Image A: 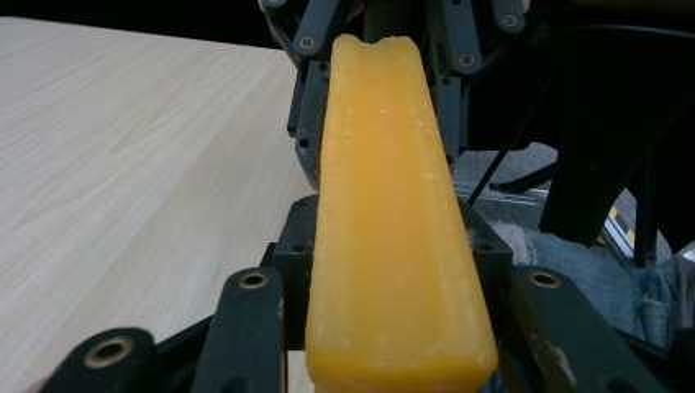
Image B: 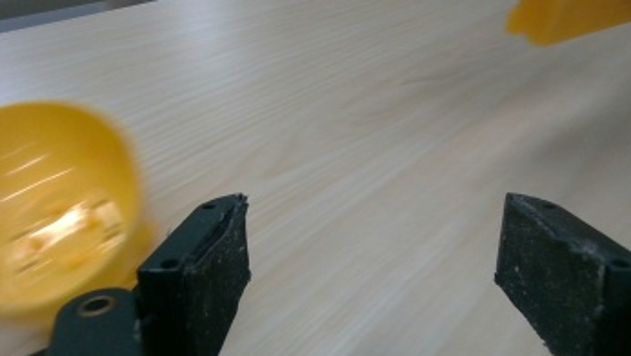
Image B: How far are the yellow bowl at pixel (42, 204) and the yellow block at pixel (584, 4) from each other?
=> 27.8cm
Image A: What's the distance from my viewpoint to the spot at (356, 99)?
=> 9.9cm.
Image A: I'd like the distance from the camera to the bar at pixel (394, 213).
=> The depth is 7.3cm.
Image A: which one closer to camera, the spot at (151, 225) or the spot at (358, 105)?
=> The spot at (358, 105), it seems.
